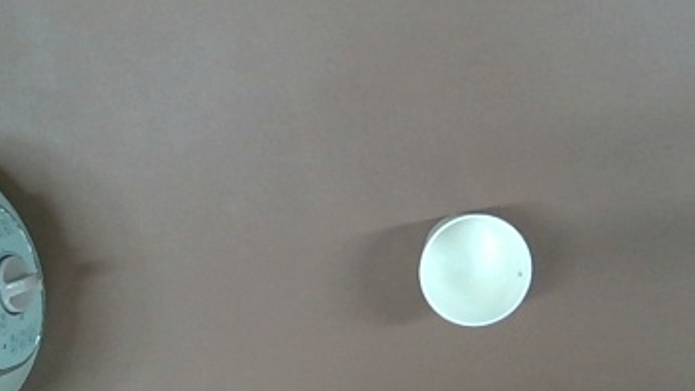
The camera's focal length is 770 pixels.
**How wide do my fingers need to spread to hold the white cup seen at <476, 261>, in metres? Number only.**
0.083

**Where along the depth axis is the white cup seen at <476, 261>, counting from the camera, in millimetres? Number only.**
598

